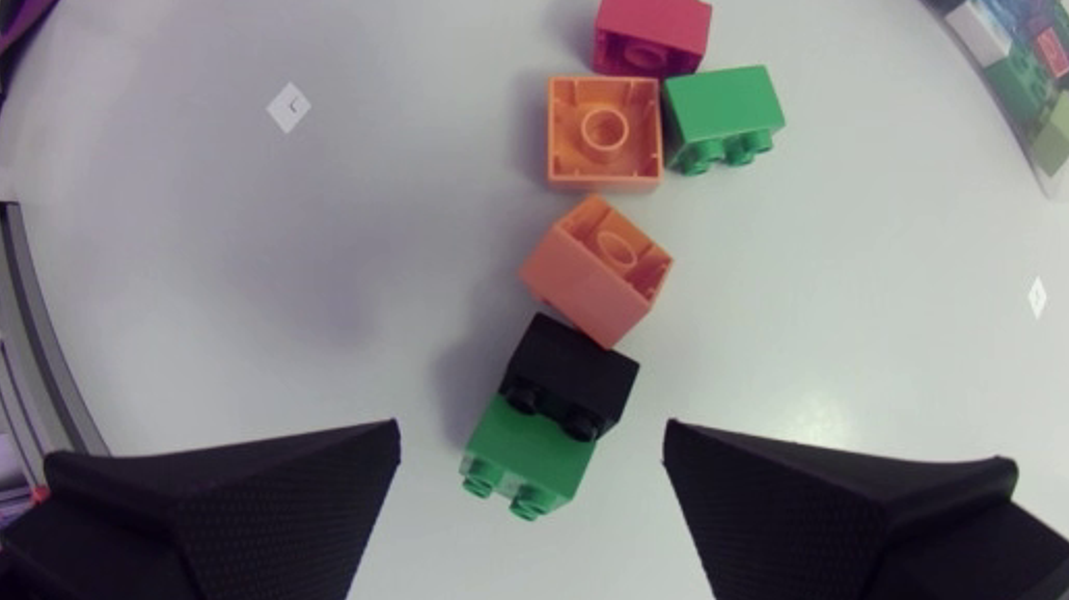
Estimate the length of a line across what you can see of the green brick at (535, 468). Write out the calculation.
Actual span ≈ 3.1 cm
Endpoints: (471, 436), (575, 488)
Span in the image = sqrt((575 - 471)^2 + (488 - 436)^2) = 116 px
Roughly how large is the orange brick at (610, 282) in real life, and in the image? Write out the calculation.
Actual span ≈ 3.1 cm
Endpoints: (549, 230), (647, 313)
Span in the image = sqrt((647 - 549)^2 + (313 - 230)^2) = 128 px
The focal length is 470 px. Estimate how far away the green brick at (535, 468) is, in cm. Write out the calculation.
Depth = focal length * actual span / span in the image = 470 * 3.1 / 116 = 12.6 cm
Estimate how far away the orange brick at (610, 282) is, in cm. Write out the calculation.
Depth = focal length * actual span / span in the image = 470 * 3.1 / 128 = 11.4 cm
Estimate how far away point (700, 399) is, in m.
0.147
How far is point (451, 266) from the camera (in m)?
0.152
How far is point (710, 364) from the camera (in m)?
0.146
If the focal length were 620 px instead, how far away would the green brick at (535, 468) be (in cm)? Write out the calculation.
Depth = focal length * actual span / span in the image = 620 * 3.1 / 116 = 16.6 cm
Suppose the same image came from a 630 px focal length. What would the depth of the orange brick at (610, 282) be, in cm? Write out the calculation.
Depth = focal length * actual span / span in the image = 630 * 3.1 / 128 = 15.3 cm
